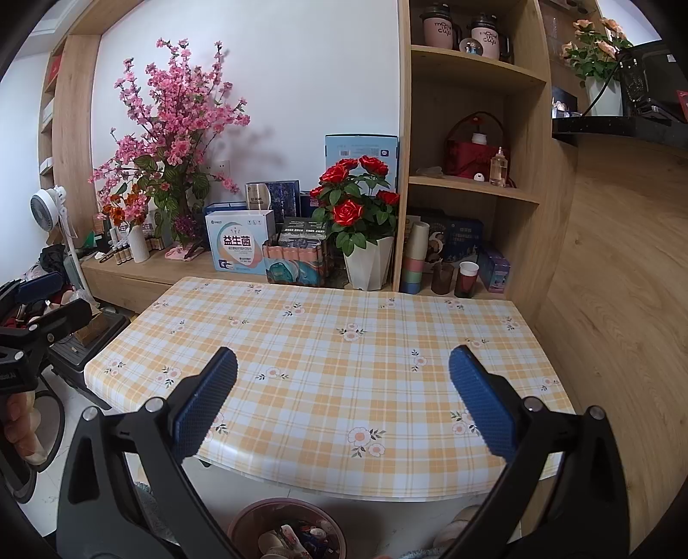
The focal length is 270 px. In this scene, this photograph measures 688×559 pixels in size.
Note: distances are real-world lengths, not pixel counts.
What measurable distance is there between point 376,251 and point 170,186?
3.056 feet

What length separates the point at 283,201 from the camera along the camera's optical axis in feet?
3.12

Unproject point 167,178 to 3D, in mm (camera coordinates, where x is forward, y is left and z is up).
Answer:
(907, 766, 424)

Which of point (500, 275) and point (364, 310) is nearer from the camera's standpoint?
point (364, 310)

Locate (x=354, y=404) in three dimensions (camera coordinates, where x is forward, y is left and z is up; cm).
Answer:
(45.2, -2.0, -23.9)

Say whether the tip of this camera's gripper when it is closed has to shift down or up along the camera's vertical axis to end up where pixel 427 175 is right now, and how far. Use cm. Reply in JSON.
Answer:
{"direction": "up", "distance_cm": 30.5}

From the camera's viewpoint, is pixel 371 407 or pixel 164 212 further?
pixel 164 212

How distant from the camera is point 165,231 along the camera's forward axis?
48.09 inches

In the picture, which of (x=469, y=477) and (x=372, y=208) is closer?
(x=469, y=477)

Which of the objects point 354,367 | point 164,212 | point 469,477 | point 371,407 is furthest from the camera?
point 164,212

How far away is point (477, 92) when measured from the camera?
2.418 feet

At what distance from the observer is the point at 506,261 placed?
2.683 feet

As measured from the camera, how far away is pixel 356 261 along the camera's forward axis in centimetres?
81.3

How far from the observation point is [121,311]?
1.19 m

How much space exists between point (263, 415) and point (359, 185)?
2.298 feet

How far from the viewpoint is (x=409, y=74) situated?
0.51m

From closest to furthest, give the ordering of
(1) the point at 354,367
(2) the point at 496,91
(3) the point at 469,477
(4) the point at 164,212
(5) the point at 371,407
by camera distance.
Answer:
(3) the point at 469,477
(5) the point at 371,407
(1) the point at 354,367
(2) the point at 496,91
(4) the point at 164,212

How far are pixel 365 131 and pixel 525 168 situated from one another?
61.3 cm

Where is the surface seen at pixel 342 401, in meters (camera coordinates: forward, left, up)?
(0.457, 0.003, -0.236)

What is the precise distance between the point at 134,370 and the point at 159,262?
0.82m

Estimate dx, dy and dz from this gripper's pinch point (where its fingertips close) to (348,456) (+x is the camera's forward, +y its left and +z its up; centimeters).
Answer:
(22.6, -0.5, -25.5)

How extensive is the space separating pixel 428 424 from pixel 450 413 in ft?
0.17

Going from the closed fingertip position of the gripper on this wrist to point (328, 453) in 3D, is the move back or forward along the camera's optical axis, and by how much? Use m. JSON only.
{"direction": "forward", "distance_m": 0.231}

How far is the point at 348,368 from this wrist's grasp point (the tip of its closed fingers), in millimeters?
437

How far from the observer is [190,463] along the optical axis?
0.66 meters

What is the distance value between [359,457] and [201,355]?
422 mm

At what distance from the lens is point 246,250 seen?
93.5 cm
